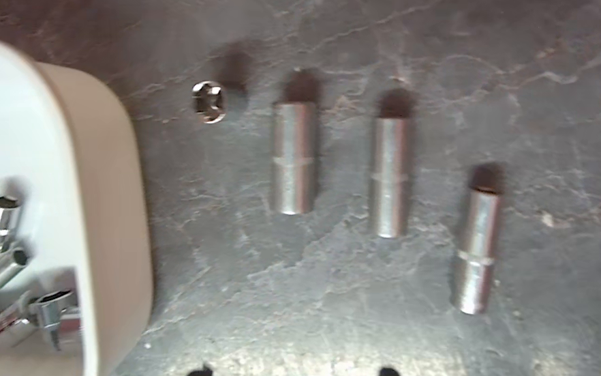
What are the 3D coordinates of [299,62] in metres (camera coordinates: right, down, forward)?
(-0.001, -0.055, 0.209)

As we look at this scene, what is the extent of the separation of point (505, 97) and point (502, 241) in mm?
57

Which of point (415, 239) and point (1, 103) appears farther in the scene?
point (1, 103)

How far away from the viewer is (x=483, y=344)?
0.697 feet

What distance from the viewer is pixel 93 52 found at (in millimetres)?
233

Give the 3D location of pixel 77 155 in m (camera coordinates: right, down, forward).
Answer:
(-0.085, -0.012, 0.172)

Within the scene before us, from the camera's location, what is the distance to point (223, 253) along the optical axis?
0.768 feet

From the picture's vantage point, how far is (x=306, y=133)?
0.199 meters

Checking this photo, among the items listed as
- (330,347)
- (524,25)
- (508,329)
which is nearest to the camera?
(524,25)

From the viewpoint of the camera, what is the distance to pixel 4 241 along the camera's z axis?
254mm

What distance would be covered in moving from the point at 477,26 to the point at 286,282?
13.8 cm

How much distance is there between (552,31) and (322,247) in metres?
0.130

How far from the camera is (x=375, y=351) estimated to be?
224 mm

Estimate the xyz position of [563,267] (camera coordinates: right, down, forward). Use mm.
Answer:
(109, 30, 199)

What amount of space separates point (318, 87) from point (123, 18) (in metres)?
0.107

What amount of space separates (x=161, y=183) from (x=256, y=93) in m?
0.067

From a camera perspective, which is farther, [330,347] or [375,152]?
[330,347]

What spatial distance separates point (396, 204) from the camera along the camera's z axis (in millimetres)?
196

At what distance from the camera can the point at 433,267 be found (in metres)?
0.212

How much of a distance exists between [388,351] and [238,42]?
15.2cm

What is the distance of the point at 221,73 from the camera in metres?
0.219

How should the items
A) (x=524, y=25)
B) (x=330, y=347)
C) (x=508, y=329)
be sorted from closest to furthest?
(x=524, y=25) < (x=508, y=329) < (x=330, y=347)
